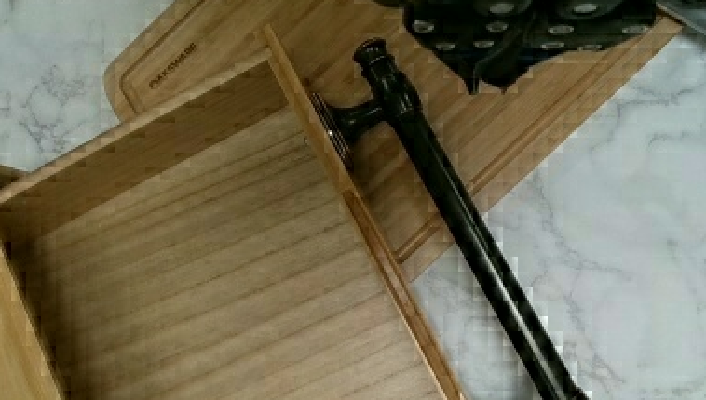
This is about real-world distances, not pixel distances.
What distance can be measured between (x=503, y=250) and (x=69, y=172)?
30.9 cm

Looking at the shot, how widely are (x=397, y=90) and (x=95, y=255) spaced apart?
0.261m

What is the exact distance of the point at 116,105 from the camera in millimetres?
485

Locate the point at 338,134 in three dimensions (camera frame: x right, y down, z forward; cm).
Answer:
(-0.9, -4.1, 36.3)

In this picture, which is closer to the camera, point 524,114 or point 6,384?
point 6,384

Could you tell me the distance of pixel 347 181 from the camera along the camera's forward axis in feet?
1.126

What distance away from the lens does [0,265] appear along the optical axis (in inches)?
13.62

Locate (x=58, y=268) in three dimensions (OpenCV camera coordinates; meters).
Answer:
(-0.224, 0.052, 0.447)

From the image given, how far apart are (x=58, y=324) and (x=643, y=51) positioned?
48.9 cm

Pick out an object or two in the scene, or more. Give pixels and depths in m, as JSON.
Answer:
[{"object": "black bar handle", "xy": [461, 233], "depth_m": 0.361}, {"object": "striped floor", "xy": [218, 289], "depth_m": 0.431}]

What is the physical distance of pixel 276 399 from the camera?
0.418 m

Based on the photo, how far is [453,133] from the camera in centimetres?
43.9

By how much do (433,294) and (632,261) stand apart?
5.81 inches

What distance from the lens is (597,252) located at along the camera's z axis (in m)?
0.421

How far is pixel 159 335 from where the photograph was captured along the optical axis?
434 mm

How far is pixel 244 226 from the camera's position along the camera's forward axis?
1.421ft
